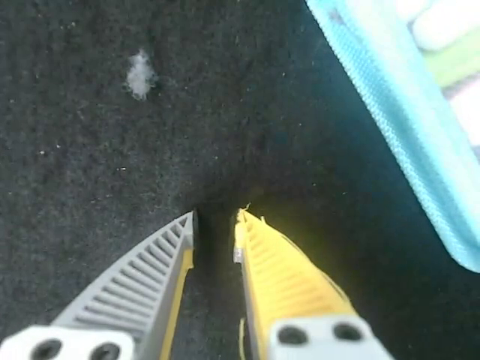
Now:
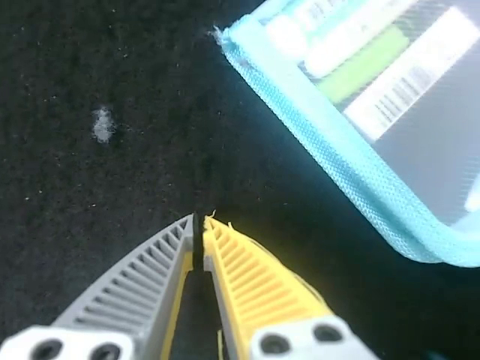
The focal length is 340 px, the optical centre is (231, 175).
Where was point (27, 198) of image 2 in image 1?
[42, 152]
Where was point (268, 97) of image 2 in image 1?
[351, 62]
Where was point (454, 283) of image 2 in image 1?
out of view
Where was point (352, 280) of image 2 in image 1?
[398, 278]
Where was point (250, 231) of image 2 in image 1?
[299, 217]
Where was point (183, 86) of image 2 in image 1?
[243, 31]
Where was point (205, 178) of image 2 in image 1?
[257, 152]
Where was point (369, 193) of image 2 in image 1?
[451, 200]
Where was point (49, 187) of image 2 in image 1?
[70, 142]
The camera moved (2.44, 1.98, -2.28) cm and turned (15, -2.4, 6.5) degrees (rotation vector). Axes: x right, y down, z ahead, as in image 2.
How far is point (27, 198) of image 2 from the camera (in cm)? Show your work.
In image 1: (42, 152)
Lens distortion: small
Without the rotation = (42, 152) rotated by (-15, 2.4, -6.5) degrees = (60, 262)
Shift in y = 262 - 198 = 64 px
Pixels from centre = 262 - 175 = 87 px
Depth = (focal length × move down - pixels from centre × move ahead) / shift = (340 × 1.98 - 87 × (-2.28)) / 64 = (673.2 - (-198.36)) / 64 = 871.56 / 64 = 13.6 cm
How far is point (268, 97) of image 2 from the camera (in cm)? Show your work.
In image 1: (351, 62)
Lens distortion: small
Without the rotation = (351, 62) rotated by (-15, 2.4, -6.5) degrees = (352, 141)
Shift in x = 352 - 268 = 84 px
Pixels from centre = 352 - 231 = 121 px
Depth = (focal length × move right - pixels from centre × move ahead) / shift = (340 × 2.44 - 121 × (-2.28)) / 84 = (829.6 - (-275.88)) / 84 = 1105.48 / 84 = 13.2 cm
